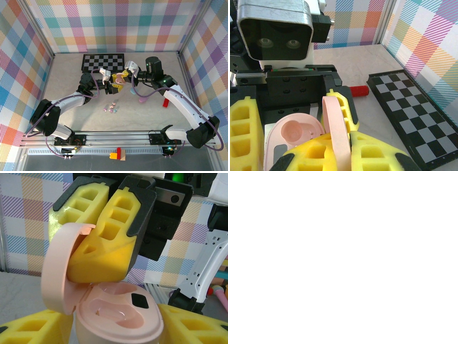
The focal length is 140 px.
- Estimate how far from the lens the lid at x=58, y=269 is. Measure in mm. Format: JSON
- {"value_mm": 49}
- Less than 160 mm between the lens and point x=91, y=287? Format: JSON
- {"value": true}
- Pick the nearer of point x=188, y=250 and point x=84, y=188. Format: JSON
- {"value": "point x=84, y=188"}
